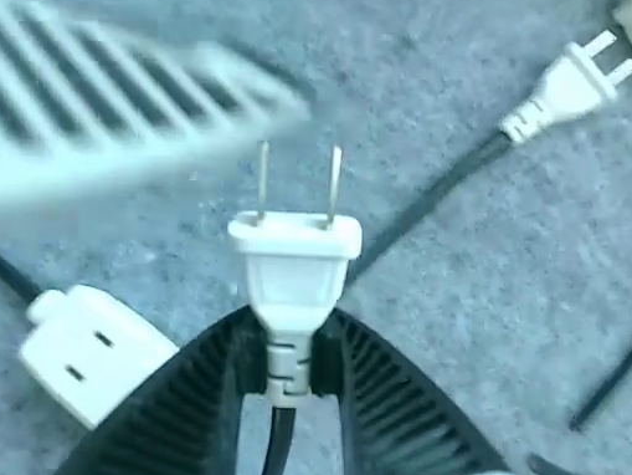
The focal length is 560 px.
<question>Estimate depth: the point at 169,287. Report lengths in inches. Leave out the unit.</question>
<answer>7.1</answer>
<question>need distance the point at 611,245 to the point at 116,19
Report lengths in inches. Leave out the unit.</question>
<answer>7.3</answer>
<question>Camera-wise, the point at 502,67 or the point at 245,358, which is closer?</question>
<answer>point at 245,358</answer>
